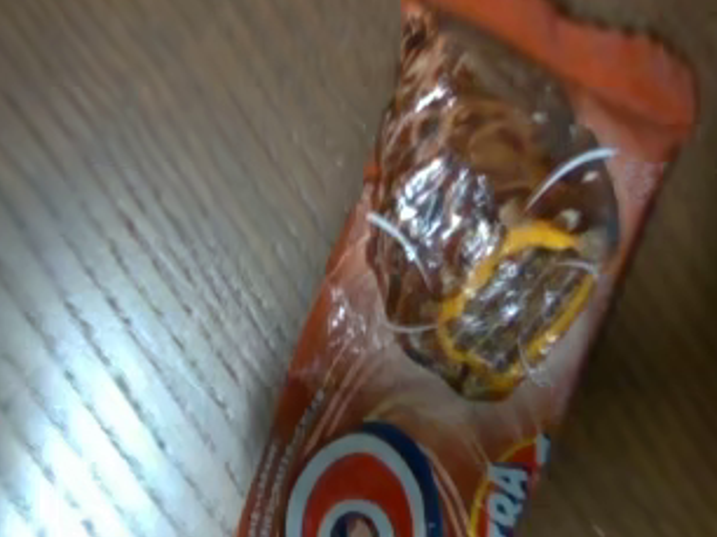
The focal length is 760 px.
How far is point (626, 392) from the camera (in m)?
0.134
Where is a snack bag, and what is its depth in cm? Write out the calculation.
Location: (542, 104)
Endpoints: (295, 353), (550, 434)
Span in the image = sqrt((550 - 295)**2 + (434 - 353)**2) = 268 px
Physical span ~ 4.2 cm
Distance = focal length * physical span / span in the image = 760 * 4.2 / 268 = 11.9 cm
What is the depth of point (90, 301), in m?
0.137
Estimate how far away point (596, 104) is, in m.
0.112
